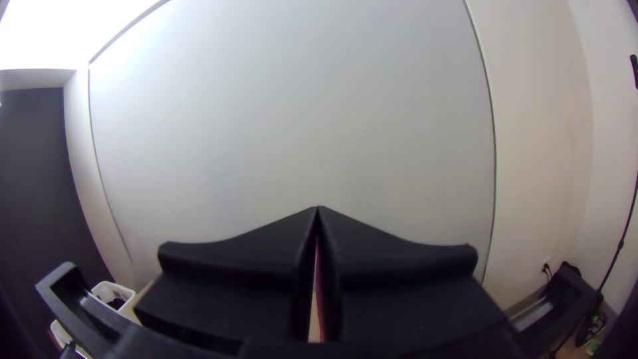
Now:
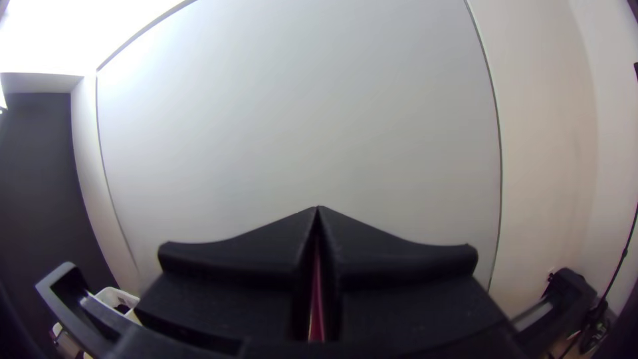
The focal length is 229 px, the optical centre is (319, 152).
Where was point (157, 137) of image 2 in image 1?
[152, 133]
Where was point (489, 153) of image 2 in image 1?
[483, 151]
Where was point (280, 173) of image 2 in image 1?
[274, 169]
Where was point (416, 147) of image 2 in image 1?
[409, 143]
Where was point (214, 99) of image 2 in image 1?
[208, 95]
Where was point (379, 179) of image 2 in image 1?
[373, 175]
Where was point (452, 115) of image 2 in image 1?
[446, 112]
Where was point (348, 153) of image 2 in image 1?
[342, 149]
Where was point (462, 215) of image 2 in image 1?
[456, 211]
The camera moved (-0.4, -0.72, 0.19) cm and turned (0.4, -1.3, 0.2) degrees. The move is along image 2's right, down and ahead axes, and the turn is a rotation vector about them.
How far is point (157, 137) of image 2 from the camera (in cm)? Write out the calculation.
In image 1: (152, 133)
Lens distortion: too large to triangulate
Depth by eye: about 76.8 cm
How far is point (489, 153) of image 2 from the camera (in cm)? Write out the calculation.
In image 1: (483, 151)
Lens distortion: too large to triangulate
Depth by eye: about 63.7 cm
